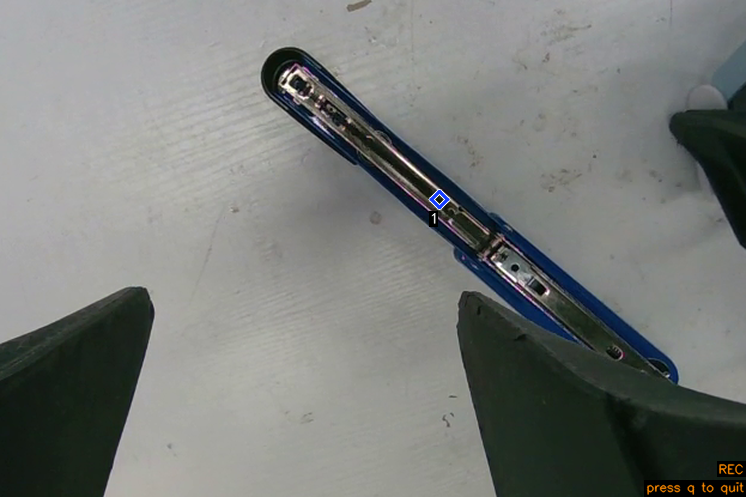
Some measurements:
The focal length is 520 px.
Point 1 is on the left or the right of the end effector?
I'd say right.
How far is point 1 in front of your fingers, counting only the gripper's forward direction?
I'd say 0.099m.
